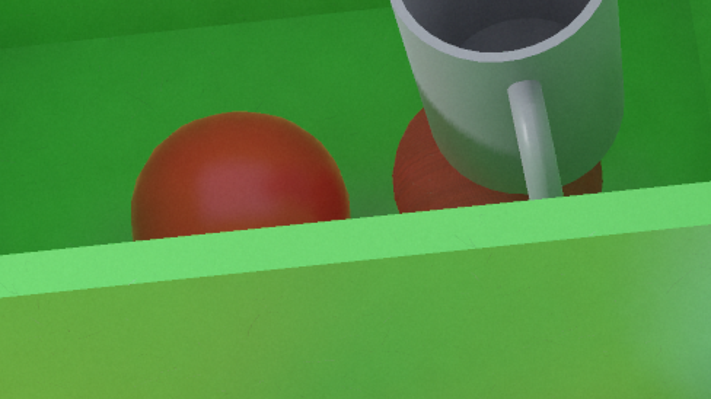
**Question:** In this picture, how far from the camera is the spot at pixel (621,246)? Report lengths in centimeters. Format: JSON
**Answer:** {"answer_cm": 44.9}

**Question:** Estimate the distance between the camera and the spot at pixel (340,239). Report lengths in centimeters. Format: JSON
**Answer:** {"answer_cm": 44.6}

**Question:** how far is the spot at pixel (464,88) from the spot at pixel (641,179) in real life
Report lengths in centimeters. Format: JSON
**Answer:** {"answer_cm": 17.0}

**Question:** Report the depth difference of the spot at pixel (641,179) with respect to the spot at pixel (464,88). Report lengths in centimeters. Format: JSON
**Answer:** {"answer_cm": 14.9}

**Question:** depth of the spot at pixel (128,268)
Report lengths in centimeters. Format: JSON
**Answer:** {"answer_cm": 44.7}

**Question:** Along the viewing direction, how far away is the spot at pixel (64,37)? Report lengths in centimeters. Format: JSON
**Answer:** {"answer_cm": 71.8}

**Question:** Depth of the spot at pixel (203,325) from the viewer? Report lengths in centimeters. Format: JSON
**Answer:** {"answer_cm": 47.9}

